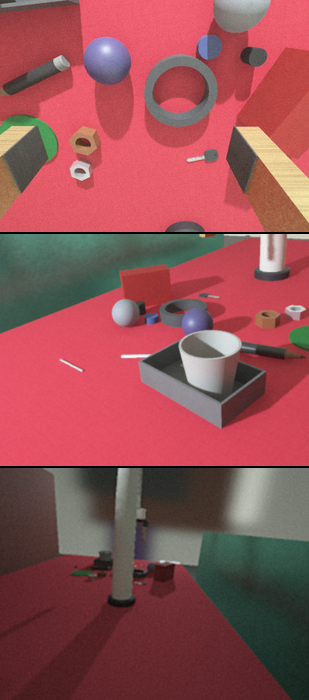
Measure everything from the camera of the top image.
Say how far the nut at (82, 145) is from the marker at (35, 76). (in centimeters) Roughly 12.3 cm.
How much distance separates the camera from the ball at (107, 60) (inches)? It's 8.0 in away.
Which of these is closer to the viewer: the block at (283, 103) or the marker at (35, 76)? The closer one is the block.
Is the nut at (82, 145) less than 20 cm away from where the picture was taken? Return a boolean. false
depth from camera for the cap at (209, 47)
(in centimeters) Approximately 23.4 cm.
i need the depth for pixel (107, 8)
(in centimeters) The depth is 23.0 cm.
